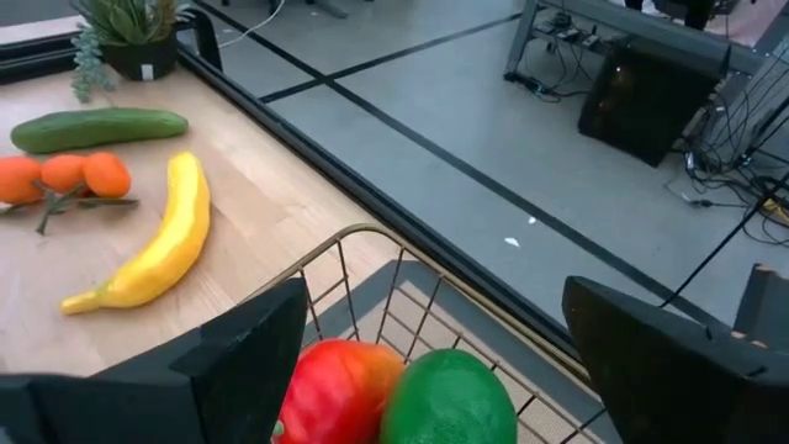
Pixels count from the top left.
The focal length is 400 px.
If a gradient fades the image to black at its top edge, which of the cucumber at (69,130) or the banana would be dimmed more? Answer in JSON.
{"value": "the cucumber"}
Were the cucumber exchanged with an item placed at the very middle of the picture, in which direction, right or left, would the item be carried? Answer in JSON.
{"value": "left"}
